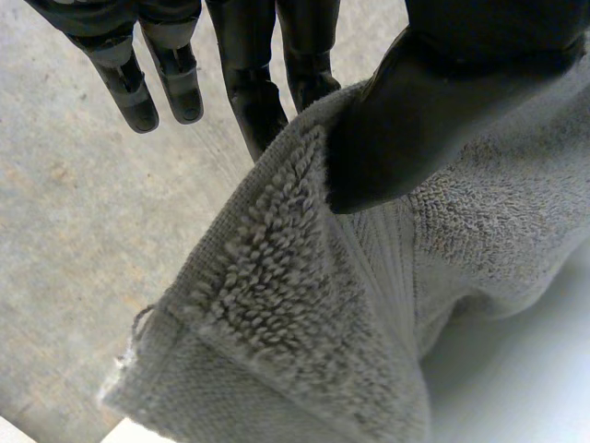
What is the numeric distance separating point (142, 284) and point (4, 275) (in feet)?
0.701

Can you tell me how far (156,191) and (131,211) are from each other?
0.194 feet

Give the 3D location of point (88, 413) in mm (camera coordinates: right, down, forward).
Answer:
(-374, 342, 647)

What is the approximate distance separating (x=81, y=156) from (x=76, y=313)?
10.97 inches

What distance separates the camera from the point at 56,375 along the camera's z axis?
62.5 cm

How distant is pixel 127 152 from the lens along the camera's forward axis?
2.203ft

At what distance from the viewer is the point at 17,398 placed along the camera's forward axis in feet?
1.969

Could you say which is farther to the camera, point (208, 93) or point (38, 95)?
point (208, 93)

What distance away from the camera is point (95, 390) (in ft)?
2.135

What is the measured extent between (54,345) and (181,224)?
0.299 metres

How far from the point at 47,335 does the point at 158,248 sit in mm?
231

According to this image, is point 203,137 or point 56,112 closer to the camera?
point 56,112

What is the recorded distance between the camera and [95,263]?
649mm

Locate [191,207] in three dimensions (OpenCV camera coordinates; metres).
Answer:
(-0.209, -0.035, 0.724)

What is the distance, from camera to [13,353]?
0.597 metres

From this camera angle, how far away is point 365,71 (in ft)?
3.004

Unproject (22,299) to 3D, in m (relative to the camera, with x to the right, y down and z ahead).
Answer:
(-0.459, 0.126, 0.601)

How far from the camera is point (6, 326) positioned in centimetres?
59.3

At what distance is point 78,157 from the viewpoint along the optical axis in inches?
25.03

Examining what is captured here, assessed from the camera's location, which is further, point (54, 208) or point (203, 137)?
point (203, 137)

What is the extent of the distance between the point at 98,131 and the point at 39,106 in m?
0.094
